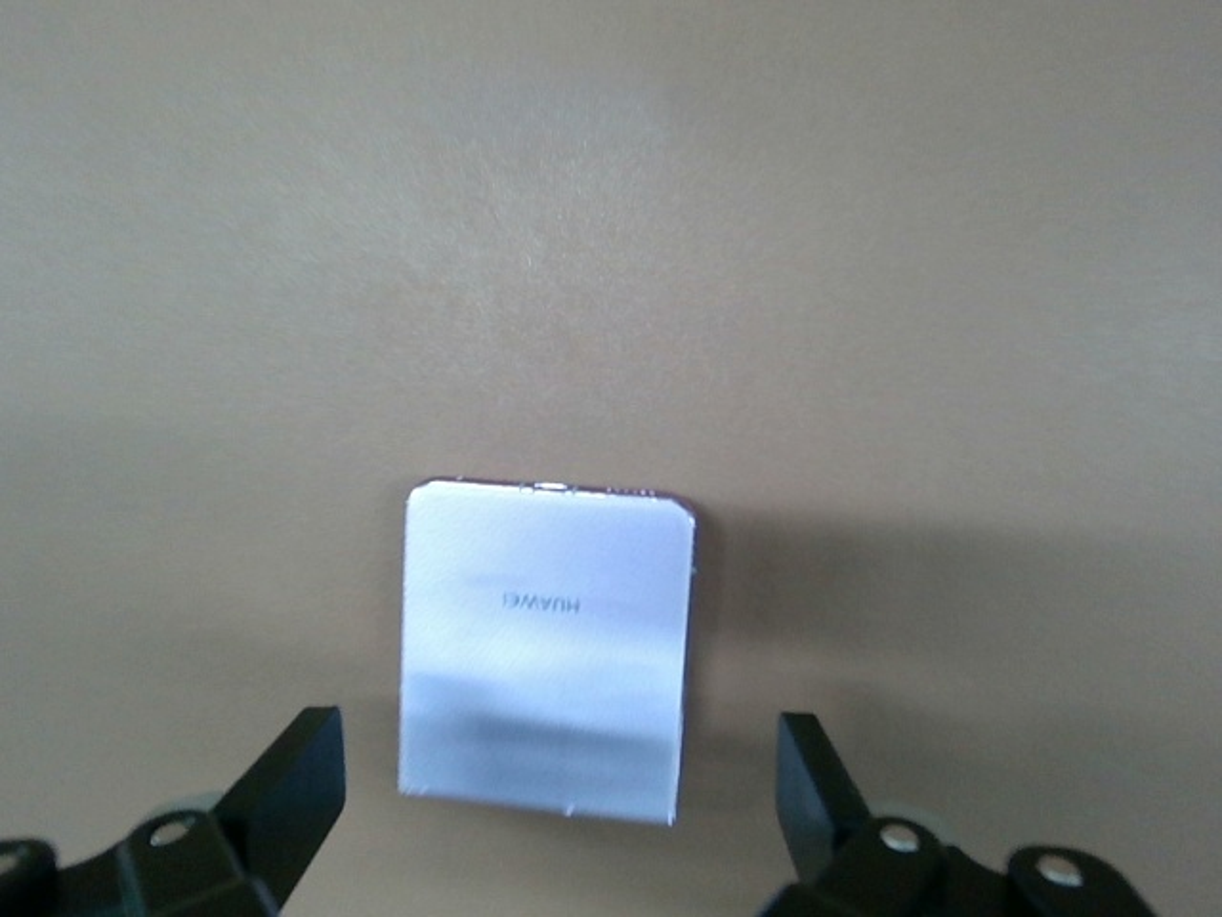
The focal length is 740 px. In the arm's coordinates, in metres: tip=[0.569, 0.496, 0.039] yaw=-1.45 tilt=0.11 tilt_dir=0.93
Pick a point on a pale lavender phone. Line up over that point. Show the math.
Pale lavender phone: pixel (547, 650)
Going straight down, the gripper lands at: (580, 690)
Gap right in the image ≈ -0.008 m
Gap up in the image ≈ 0.010 m
Image right, in the arm's axes = (cos(yaw), sin(yaw)) = (cos(-1.45), sin(-1.45)) = (0.121, -0.993)
Image up, in the arm's axes = (-sin(yaw), cos(yaw)) = (0.993, 0.121)
Move = gap right × image right + gap up × image up = -0.008 × (0.121, -0.993) + 0.010 × (0.993, 0.121) = (0.009, 0.009) m
Target = tip + move = (0.569, 0.496) + (0.009, 0.009) = (0.578, 0.505) m
Length of the move = √(0.009² + 0.009²) = 0.013 m
Lined up before the move (within 0.02 m)? 0.013 < 0.02, so yes
